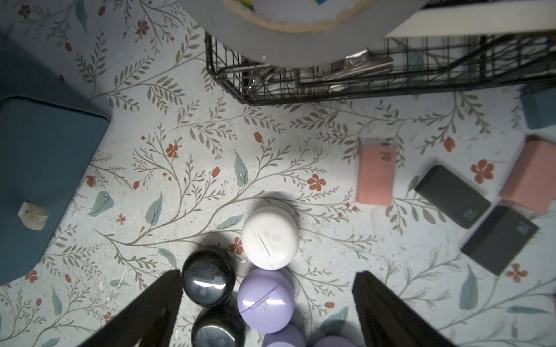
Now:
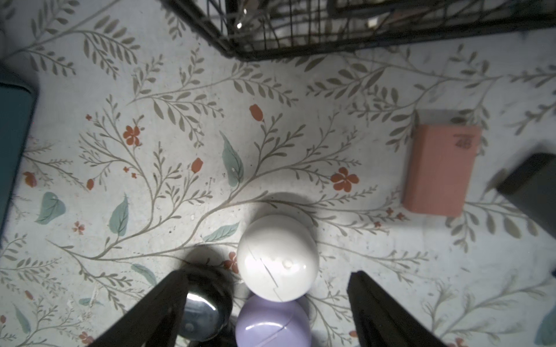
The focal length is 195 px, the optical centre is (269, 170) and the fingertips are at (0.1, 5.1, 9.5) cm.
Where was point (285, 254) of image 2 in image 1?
[275, 231]
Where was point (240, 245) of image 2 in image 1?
[243, 229]
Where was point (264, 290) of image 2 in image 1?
[260, 260]
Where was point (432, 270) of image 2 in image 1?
[381, 249]
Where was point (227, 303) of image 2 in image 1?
[232, 276]
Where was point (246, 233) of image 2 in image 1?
[248, 219]
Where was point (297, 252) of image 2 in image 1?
[284, 231]
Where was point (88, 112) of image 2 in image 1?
[143, 134]
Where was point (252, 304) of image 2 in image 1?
[251, 275]
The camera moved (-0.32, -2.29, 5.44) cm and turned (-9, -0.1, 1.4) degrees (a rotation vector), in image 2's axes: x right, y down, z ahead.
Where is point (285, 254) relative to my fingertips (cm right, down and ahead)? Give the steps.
Same point in image 1: (275, 231)
Lens distortion: small
Corrected for the turn = (275, 231) rotated by (9, 0.1, -1.4) degrees = (276, 199)
Shift in y = 199 − 254 = -55 px
Pixels from centre = 199 − 170 = 29 px
Depth = (focal length × move down − pixels from centre × move ahead) ÷ shift = (195 × (-2.29) − 29 × 5.44) ÷ (-55) = (-446.55 − 157.76) ÷ (-55) = -604.31 ÷ (-55) = 11.0 cm
Right of the camera ≈ 0.9 cm
Down from the camera ≈ 4.5 cm
Offset = (right, down, depth) − fingertips = (0.9, 4.5, 11.0) − (0.1, 5.1, 9.5) = (0.8, -0.6, 1.5) cm
Would closing now pinch that exact spot? no
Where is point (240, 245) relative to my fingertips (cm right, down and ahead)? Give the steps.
Same point in image 1: (243, 229)
Lens distortion: small
Corrected for the turn = (243, 229) rotated by (9, 0.1, -1.4) degrees = (245, 197)
Shift in y = 197 − 245 = -48 px
Pixels from centre = 197 − 170 = 27 px
Depth = (focal length × move down − pixels from centre × move ahead) ÷ shift = (195 × (-2.29) − 27 × 5.44) ÷ (-48) = (-446.55 − 146.88) ÷ (-48) = -593.43 ÷ (-48) = 12.4 cm
Right of the camera ≈ -1.9 cm
Down from the camera ≈ 4.5 cm
Offset = (right, down, depth) − fingertips = (-1.9, 4.5, 12.4) − (0.1, 5.1, 9.5) = (-2.0, -0.6, 2.9) cm
Would closing now pinch that exact spot? no
